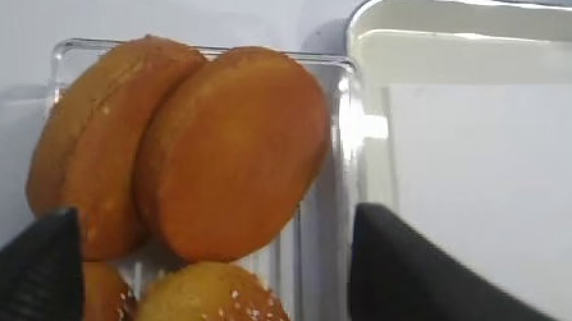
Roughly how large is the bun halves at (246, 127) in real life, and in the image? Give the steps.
Real span ≈ 9.1 cm
Edge pixels: (173, 250), (288, 58)
Apparent span = √((288 − 173)² + (250 − 58)²) = 224 px
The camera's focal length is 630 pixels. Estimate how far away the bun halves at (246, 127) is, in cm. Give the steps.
Depth = focal length × real span / apparent span = 630 × 9.1 / 224 = 25.6 cm
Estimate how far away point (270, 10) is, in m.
0.331
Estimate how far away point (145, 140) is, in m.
0.239
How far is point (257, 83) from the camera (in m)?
0.248
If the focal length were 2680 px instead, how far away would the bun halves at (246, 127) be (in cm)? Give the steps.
Depth = focal length × real span / apparent span = 2680 × 9.1 / 224 = 108.9 cm
